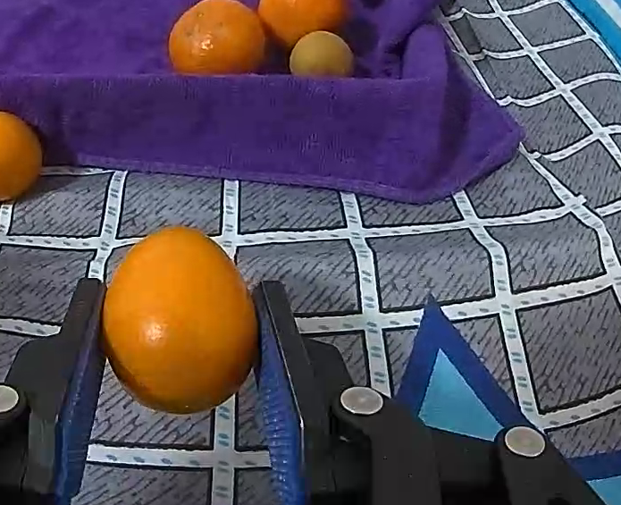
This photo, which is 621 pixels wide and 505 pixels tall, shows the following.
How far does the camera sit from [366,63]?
232 mm

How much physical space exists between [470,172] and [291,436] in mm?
145

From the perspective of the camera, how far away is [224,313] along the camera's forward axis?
10.3cm

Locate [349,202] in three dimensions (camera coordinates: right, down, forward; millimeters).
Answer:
(14, -17, 196)

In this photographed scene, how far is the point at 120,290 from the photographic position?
0.104 metres

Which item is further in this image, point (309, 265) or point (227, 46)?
point (227, 46)

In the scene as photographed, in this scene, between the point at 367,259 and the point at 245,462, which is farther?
the point at 367,259

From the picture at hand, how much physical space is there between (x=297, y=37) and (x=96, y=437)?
18.3 cm

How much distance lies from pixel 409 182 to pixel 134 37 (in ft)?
0.540

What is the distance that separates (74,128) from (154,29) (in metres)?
0.106

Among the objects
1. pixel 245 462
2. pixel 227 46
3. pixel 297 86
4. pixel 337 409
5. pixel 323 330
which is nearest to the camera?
pixel 337 409

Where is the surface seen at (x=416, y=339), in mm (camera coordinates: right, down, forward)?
(32, 26, 160)

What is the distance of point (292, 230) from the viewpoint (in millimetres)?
187

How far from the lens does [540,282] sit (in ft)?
0.554

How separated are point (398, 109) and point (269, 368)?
0.381 feet

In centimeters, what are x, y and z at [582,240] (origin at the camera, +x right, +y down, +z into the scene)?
(9.6, 0.0, 17.7)

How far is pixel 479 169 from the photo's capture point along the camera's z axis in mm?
201

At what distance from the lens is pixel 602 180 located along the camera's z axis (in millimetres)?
204

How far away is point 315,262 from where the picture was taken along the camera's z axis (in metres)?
0.172

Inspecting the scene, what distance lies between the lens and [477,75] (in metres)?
0.260

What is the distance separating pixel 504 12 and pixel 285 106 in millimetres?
192

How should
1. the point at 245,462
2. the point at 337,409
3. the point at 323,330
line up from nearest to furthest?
1. the point at 337,409
2. the point at 245,462
3. the point at 323,330
